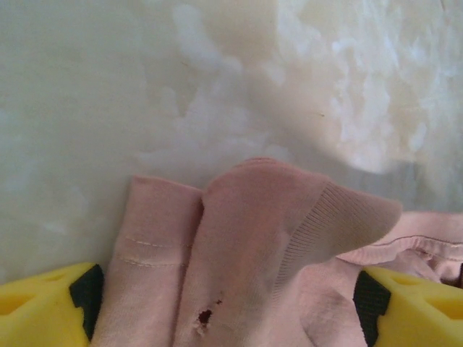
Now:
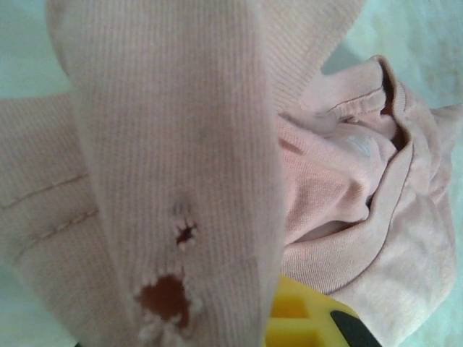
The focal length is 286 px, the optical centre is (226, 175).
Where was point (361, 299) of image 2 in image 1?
out of view
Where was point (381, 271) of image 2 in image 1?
out of view
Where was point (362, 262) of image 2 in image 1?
out of view
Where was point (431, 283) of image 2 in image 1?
out of view
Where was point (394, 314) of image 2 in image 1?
out of view
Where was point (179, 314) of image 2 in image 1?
on the gripper
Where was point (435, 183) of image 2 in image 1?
out of view
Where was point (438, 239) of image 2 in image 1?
out of view
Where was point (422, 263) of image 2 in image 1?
out of view
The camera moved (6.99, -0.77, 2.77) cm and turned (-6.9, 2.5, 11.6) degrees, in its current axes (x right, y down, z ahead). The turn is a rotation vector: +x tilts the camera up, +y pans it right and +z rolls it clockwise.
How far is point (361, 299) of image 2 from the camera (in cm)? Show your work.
In image 1: out of view, so can't triangulate
Depth by eye ≈ 13.3 cm
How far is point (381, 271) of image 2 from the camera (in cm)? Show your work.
In image 1: out of view, so can't triangulate
Depth by eye ≈ 14.6 cm
